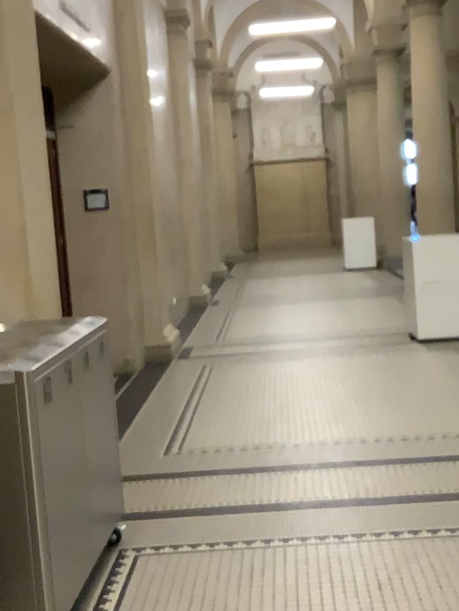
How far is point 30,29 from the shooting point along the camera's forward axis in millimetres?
4504

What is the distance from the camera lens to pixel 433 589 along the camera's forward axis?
10.5 ft

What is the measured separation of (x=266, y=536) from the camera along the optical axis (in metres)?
3.84

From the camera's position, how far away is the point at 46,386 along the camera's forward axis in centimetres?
303

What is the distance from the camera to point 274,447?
495 cm

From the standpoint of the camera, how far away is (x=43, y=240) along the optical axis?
4440 mm

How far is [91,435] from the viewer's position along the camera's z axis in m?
3.51

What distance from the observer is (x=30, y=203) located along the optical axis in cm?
436

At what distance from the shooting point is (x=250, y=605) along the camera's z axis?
323cm
